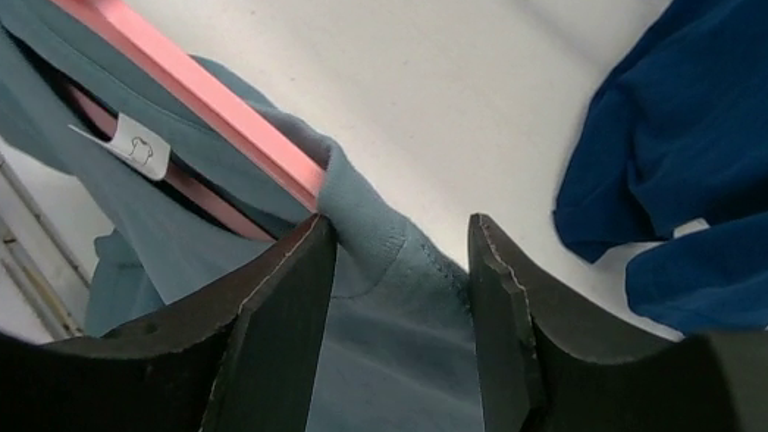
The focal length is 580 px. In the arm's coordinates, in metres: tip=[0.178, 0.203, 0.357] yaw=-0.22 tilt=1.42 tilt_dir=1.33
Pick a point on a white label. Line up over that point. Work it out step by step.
White label: pixel (141, 149)
Where the gripper would land: (400, 227)
Gap right in the picture: about -0.083 m
Gap up in the picture: about 0.037 m
Picture right, in the arm's axes = (cos(yaw), sin(yaw)) = (cos(-0.22), sin(-0.22)) = (0.976, -0.218)
Picture up, in the arm's axes = (-sin(yaw), cos(yaw)) = (0.218, 0.976)
Move = gap right * picture right + gap up * picture up = -0.083 * (0.976, -0.218) + 0.037 * (0.218, 0.976) = (-0.073, 0.054) m
Goal = tip + move = (0.178, 0.203) + (-0.073, 0.054) = (0.105, 0.257) m
Distance to move = sqrt((-0.073)^2 + 0.054^2) = 0.091 m
Lined up before the move (within 0.02 m)? 0.091 >= 0.02, so no
